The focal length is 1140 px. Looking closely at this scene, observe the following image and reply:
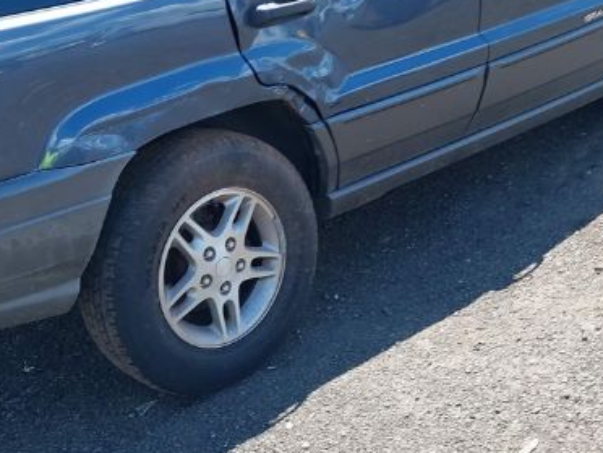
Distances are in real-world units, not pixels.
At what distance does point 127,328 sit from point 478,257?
1.62m

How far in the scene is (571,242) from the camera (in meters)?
4.57

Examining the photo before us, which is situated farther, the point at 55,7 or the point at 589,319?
the point at 589,319

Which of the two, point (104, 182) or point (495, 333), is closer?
point (104, 182)

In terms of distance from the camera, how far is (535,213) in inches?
190

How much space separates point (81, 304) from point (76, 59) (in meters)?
0.80

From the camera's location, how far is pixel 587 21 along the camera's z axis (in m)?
4.79

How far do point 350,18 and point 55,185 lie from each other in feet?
4.07

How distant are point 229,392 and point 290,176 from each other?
0.74 meters

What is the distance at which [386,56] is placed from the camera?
13.3ft

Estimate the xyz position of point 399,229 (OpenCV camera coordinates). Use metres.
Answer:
(0.41, 0.01, 4.86)

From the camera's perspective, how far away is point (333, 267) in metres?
4.61

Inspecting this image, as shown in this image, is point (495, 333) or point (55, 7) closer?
point (55, 7)

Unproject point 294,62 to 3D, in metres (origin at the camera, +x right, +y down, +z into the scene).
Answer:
(-0.02, -0.54, 3.75)

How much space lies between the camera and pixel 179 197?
3.50m

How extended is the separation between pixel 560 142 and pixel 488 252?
3.88 feet

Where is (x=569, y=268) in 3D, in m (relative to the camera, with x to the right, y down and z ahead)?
(0.99, 0.15, 4.37)

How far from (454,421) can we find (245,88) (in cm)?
120

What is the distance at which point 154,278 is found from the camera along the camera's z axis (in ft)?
11.5

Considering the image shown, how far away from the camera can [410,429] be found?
3539 mm

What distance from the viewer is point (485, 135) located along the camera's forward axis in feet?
15.1
